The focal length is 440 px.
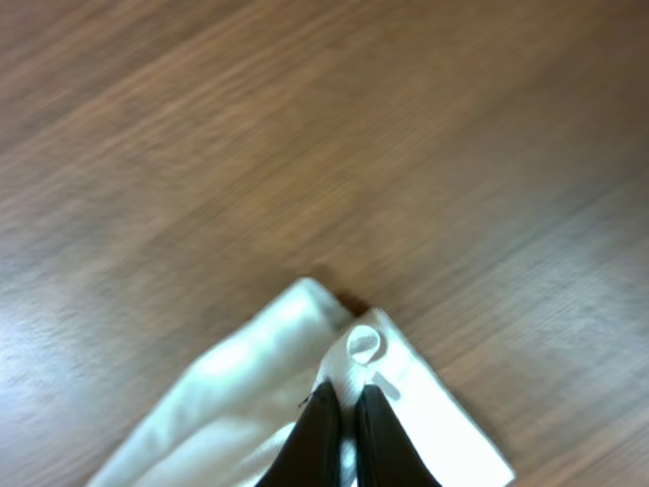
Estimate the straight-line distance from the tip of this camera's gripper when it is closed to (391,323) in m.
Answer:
0.100

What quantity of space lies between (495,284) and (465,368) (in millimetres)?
41

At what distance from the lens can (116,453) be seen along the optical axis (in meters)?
0.195

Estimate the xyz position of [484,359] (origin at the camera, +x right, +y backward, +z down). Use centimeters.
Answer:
(7.5, -19.9, 5.4)

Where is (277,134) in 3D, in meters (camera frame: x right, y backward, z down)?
(-0.018, -0.178, -0.044)

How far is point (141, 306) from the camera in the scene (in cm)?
18.6

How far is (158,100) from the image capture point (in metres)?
0.174

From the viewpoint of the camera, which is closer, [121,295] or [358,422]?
[358,422]

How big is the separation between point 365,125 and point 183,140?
73 mm

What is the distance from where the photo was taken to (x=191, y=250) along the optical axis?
7.21 inches

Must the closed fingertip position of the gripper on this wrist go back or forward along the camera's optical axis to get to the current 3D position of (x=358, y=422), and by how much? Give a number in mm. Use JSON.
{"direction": "back", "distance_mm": 17}

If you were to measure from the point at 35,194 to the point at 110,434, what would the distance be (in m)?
0.104

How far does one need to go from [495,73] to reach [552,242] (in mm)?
79

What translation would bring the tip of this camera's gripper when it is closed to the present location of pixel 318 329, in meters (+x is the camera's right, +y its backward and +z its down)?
(-0.009, -0.097, 0.003)

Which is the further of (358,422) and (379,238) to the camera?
(379,238)

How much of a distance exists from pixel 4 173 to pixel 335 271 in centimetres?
13.3

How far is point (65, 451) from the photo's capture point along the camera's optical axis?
19.3 centimetres

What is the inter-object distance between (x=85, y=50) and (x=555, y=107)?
190mm

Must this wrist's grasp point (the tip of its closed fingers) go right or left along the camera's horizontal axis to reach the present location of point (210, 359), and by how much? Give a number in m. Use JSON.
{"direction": "left", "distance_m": 0.055}

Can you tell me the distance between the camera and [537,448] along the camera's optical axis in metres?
0.208

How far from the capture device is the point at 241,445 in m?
0.192

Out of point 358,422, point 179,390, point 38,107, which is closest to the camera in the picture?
point 358,422

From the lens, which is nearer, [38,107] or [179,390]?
[38,107]

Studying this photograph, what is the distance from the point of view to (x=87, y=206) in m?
0.178

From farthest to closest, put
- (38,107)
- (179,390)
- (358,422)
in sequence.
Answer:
(179,390) > (38,107) > (358,422)

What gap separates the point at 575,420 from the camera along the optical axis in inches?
8.16

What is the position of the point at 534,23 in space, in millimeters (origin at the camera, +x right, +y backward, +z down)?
(88, -177, -92)
